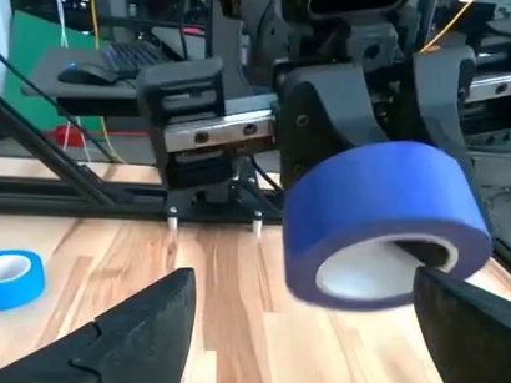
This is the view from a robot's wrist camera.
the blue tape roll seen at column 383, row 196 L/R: right
